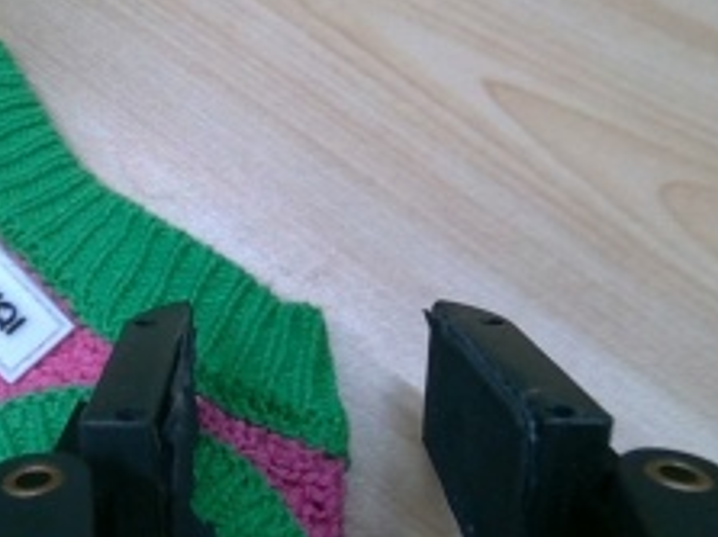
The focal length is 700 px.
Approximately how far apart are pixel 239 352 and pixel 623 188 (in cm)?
8.2

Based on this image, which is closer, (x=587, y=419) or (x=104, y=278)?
(x=587, y=419)

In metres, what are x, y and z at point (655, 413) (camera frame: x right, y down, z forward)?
(0.047, 0.024, 0.119)

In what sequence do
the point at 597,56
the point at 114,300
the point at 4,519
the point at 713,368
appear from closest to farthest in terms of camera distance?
the point at 4,519 → the point at 114,300 → the point at 713,368 → the point at 597,56

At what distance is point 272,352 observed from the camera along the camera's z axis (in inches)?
3.89

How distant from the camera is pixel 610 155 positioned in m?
0.14

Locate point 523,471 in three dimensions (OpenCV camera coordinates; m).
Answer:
(0.016, 0.020, 0.070)

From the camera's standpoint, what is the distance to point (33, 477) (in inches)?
2.43

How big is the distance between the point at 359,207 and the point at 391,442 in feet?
0.15

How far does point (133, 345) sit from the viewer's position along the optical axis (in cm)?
8.0

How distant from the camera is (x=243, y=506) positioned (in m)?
0.09

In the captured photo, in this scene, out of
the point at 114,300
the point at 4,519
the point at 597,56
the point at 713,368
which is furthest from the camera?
the point at 597,56

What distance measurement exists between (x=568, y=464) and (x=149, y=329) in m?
0.05

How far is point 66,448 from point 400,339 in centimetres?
6.4

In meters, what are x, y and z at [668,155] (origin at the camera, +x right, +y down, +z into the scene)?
(0.058, -0.021, 0.144)

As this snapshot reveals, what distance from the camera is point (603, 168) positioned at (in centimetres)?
14.2

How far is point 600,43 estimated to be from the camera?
6.18 inches

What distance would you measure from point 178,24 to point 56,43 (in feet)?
0.09

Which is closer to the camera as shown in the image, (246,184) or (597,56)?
(246,184)

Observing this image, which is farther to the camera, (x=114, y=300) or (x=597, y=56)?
(x=597, y=56)

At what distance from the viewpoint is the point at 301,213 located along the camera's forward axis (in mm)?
132

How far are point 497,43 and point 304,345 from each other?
0.284 ft

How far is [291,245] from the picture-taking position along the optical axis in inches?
5.06
